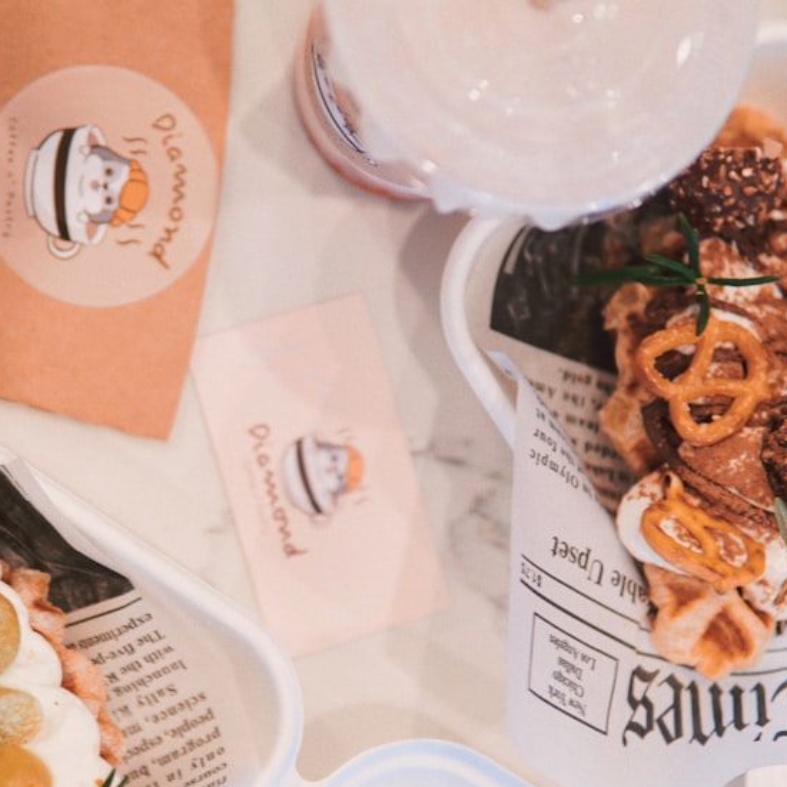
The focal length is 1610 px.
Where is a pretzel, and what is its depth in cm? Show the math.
Location: (704, 377)
Edges: (638, 346), (761, 401)
Size in pixels = √((761 − 638)² + (401 − 346)²) = 135 px
Real size ≈ 3.4 cm
Distance = focal length × real size ÷ size in pixels = 1610 × 3.4 ÷ 135 = 40.5 cm
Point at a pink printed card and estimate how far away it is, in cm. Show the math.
Location: (319, 474)
Edges: (274, 316), (365, 631)
Size in pixels = √((365 − 274)² + (631 − 316)²) = 328 px
Real size ≈ 9.0 cm
Distance = focal length × real size ÷ size in pixels = 1610 × 9.0 ÷ 328 = 44.2 cm
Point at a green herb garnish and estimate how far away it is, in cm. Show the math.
Location: (674, 274)
Edges: (575, 276), (780, 279)
Size in pixels = √((780 − 575)² + (279 − 276)²) = 205 px
Real size ≈ 5.3 cm
Distance = focal length × real size ÷ size in pixels = 1610 × 5.3 ÷ 205 = 41.6 cm
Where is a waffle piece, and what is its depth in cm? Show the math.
Location: (704, 624)
Edges: (647, 590), (757, 656)
Size in pixels = √((757 − 647)² + (656 − 590)²) = 128 px
Real size ≈ 3.3 cm
Distance = focal length × real size ÷ size in pixels = 1610 × 3.3 ÷ 128 = 41.5 cm
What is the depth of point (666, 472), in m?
0.417
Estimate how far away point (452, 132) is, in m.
0.363
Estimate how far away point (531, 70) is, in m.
0.364
